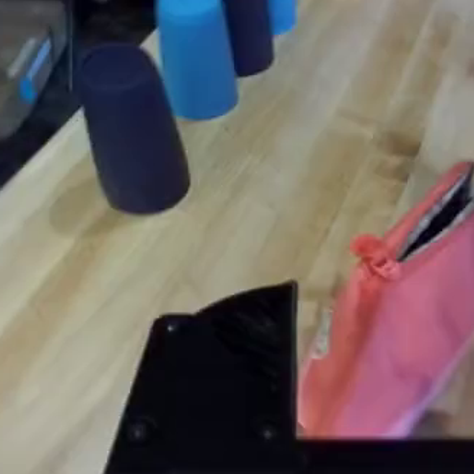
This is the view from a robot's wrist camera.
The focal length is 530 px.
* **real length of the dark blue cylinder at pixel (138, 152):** 0.131 m
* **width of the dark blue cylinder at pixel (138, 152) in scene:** 0.062 m
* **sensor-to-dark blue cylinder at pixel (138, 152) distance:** 0.394 m
